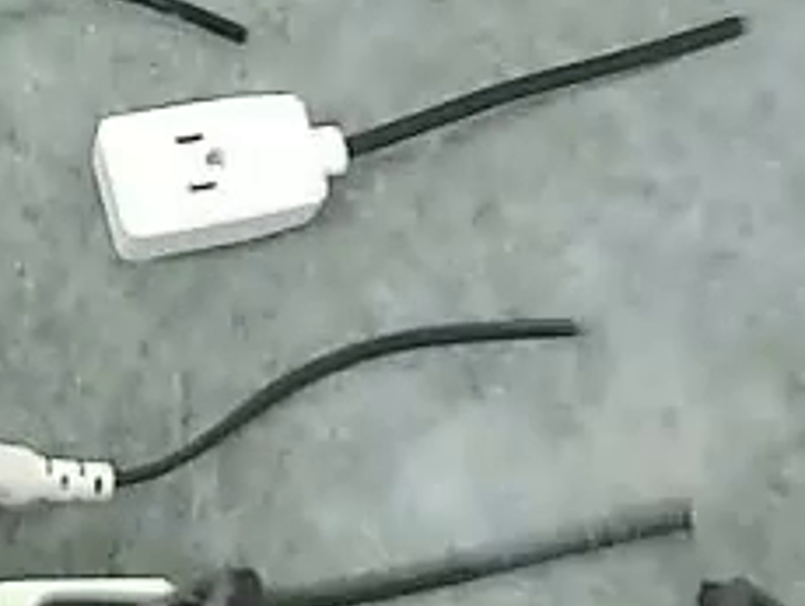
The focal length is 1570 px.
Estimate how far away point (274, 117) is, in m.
0.365
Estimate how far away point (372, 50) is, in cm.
40.0
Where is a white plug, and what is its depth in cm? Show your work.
Pixel: (232, 169)
Edges: (102, 193), (343, 149)
Size in pixels = √((343 - 102)² + (193 - 149)²) = 245 px
Real size ≈ 5.8 cm
Distance from the camera = focal length · real size / size in pixels = 1570 · 5.8 / 245 = 37.2 cm
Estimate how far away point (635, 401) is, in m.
0.389
